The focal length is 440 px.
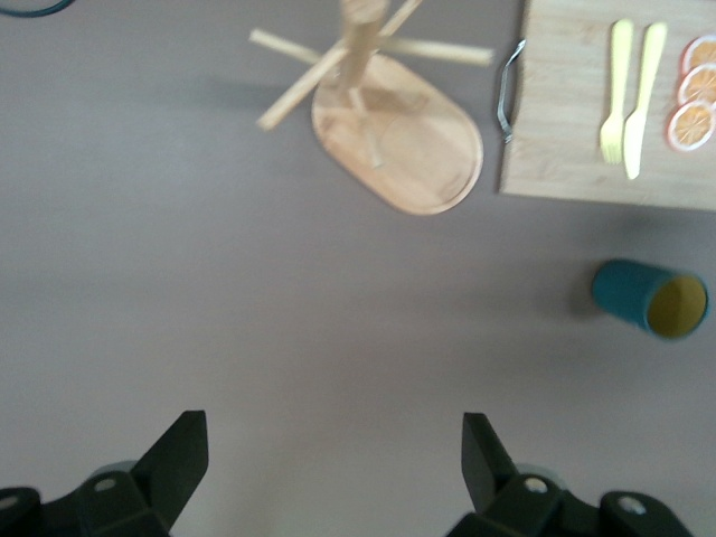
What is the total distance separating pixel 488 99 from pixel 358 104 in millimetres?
206

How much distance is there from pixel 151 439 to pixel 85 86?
0.453 meters

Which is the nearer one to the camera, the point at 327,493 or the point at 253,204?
the point at 253,204

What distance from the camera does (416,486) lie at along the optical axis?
0.630m

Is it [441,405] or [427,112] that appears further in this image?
[441,405]

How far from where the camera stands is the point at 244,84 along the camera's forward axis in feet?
1.648

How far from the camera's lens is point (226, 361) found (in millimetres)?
572

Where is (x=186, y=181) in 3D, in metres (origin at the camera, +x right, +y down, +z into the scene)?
(-0.211, -0.111, 0.521)

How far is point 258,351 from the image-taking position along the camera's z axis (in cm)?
57.2

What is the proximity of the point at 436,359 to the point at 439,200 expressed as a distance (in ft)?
0.701

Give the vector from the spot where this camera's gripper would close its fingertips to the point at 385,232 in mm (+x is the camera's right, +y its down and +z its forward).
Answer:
(40, -114, 384)

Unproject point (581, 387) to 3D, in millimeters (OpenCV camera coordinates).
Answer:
(312, 162, 612)

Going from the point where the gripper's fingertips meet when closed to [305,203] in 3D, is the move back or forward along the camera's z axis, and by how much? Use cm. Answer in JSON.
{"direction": "forward", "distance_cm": 37.0}

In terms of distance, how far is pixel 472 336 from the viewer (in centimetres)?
58.5

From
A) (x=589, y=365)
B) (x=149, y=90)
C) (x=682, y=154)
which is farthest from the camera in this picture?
(x=589, y=365)

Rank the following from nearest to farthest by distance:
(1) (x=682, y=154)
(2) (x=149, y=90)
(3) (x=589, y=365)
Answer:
(2) (x=149, y=90) → (1) (x=682, y=154) → (3) (x=589, y=365)

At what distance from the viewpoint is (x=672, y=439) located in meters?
0.640

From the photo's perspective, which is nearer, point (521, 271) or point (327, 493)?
point (521, 271)

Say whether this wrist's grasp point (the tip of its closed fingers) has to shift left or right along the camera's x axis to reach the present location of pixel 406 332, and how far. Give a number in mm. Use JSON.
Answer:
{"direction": "right", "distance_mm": 70}

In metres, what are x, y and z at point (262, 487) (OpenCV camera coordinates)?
(-0.142, 0.305, 0.616)

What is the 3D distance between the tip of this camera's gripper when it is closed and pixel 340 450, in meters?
0.484

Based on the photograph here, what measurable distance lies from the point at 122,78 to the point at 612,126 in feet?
1.893

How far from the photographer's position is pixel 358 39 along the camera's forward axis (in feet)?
0.871

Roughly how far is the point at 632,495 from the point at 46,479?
29.07 inches

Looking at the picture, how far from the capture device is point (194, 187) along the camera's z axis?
523 mm

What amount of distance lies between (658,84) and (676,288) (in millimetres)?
243

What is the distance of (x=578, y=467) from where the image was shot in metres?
0.640
